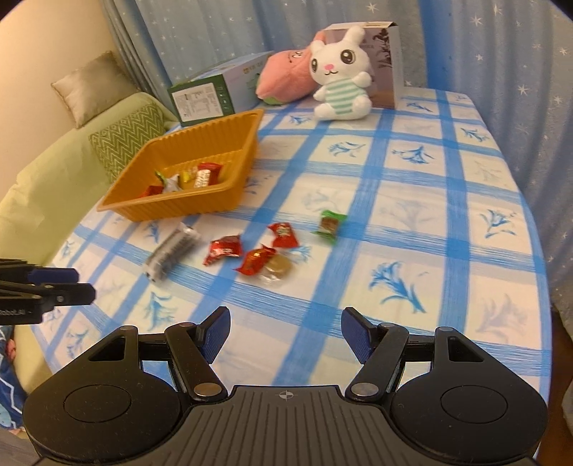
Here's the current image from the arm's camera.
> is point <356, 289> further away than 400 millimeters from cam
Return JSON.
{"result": false}
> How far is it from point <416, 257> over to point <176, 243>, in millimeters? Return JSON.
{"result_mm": 282}
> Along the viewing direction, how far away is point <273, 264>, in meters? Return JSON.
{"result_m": 0.276}
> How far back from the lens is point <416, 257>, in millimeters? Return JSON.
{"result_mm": 251}
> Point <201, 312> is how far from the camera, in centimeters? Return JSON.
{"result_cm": 27.1}
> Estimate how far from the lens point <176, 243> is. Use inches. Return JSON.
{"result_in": 12.6}
